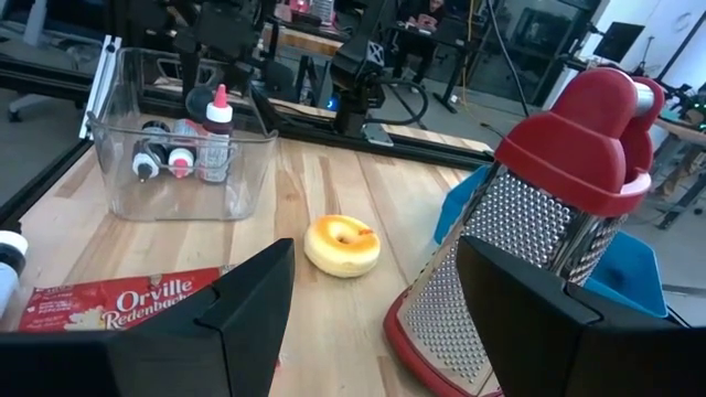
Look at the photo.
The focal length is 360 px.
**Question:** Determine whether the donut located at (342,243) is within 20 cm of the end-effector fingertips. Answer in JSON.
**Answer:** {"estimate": false}

